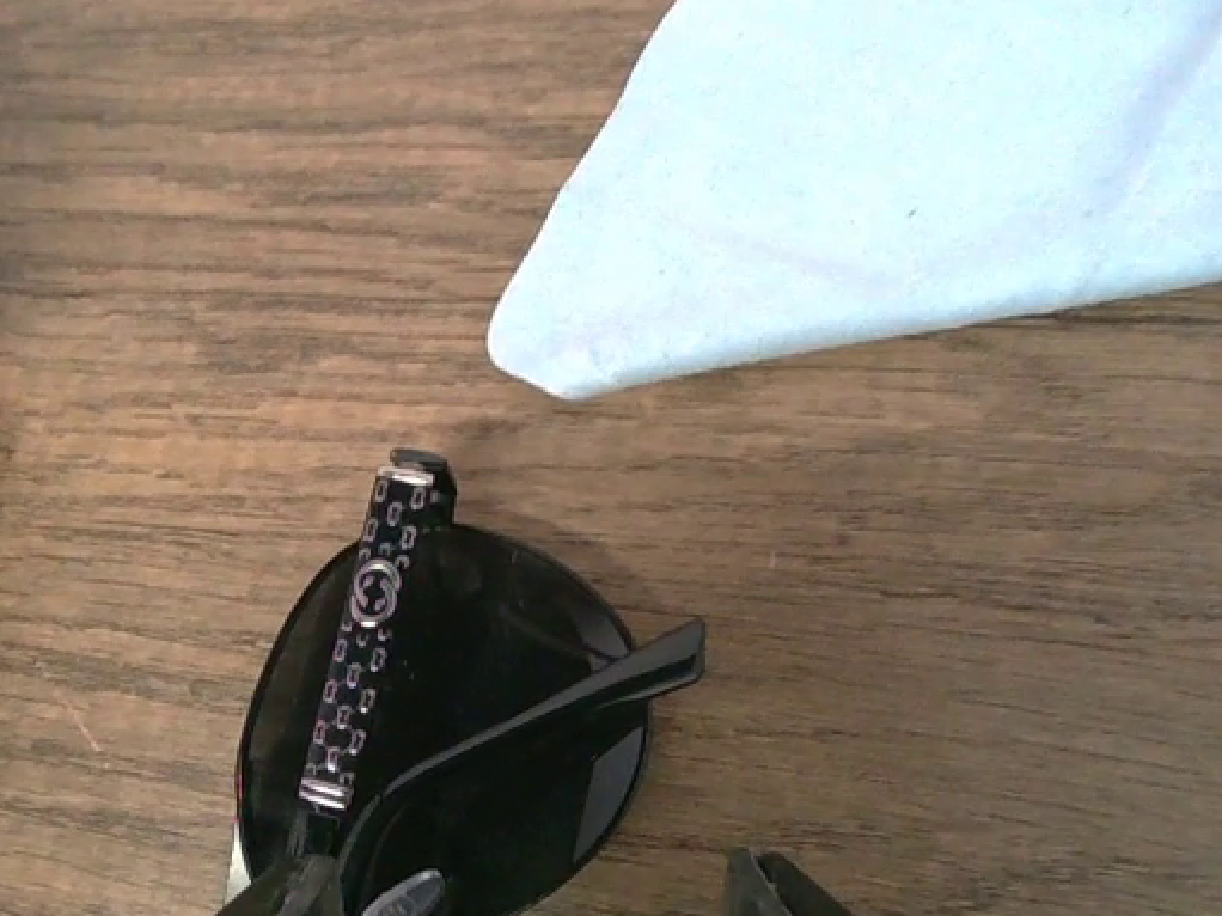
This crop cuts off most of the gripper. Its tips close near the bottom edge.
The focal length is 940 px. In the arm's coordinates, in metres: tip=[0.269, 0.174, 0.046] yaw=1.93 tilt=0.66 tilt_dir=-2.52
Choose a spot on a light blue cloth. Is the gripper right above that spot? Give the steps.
Light blue cloth: pixel (814, 173)
Going straight down, the gripper lands at: (573, 877)
Error right in the picture: about 0.036 m
Error up in the picture: about 0.100 m
Picture right, in the arm's axes = (cos(yaw), sin(yaw)) = (cos(1.93), sin(1.93)) = (-0.352, 0.936)
Picture up, in the arm's axes = (-sin(yaw), cos(yaw)) = (-0.936, -0.352)
Move = error right * picture right + error up * picture up = 0.036 * (-0.352, 0.936) + 0.100 * (-0.936, -0.352) = (-0.106, -0.002) m
New position = tip + move = (0.269, 0.174) + (-0.106, -0.002) = (0.163, 0.172) m
Length of the move = sqrt((-0.106)^2 + (-0.002)^2) = 0.106 m
Lined up (within 0.02 m)? 0.106 >= 0.02, so no
